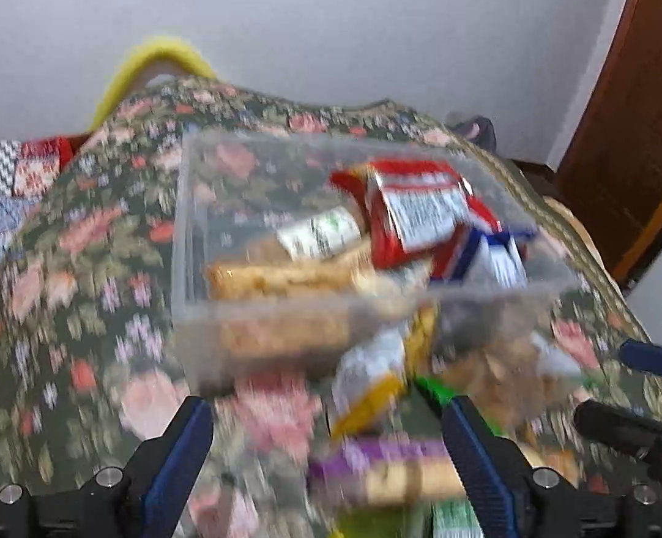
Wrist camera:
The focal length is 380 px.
Q: How far does the red packet at (409,208) lie from the point of view of this shot? Write numbers in words.
A: Nine inches
Q: Give me the range from the camera to the yellow-and-white packet at (370,378). Write numbers in words.
A: Six inches
Q: Work out how far the floral tablecloth at (82,300) is from the camera's viewpoint. Write numbers in words.
A: Eight inches
